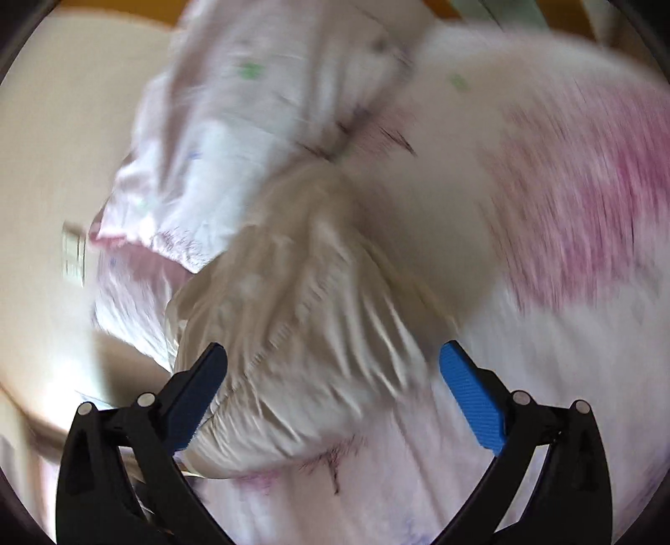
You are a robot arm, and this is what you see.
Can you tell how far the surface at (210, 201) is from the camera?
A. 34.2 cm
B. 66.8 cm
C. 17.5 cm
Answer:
A
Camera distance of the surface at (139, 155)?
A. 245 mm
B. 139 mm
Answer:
A
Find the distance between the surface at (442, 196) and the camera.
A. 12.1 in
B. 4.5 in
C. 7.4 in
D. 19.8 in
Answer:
C
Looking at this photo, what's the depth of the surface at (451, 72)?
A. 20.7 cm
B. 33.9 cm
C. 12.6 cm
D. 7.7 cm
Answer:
A
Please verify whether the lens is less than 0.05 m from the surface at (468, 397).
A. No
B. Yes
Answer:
A
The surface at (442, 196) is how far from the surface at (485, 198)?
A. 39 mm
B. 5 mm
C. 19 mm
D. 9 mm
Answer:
A
